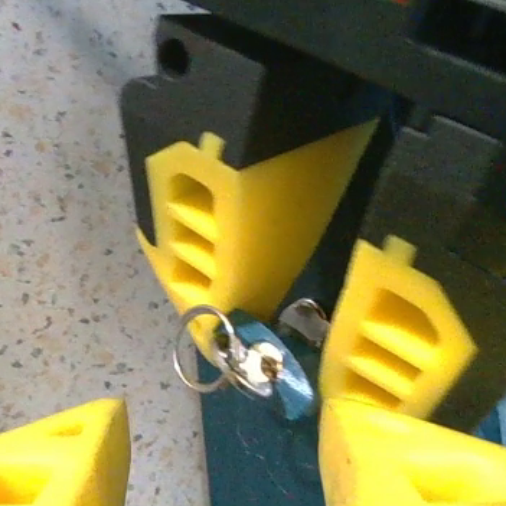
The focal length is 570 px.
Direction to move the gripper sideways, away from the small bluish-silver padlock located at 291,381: left.
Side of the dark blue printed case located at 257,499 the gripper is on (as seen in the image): left
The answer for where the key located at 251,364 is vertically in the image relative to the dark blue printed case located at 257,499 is up.
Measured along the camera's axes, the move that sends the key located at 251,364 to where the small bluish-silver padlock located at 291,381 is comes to 8 millimetres right, 2 millimetres down and 4 millimetres back.
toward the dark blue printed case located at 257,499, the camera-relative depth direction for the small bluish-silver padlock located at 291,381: farther
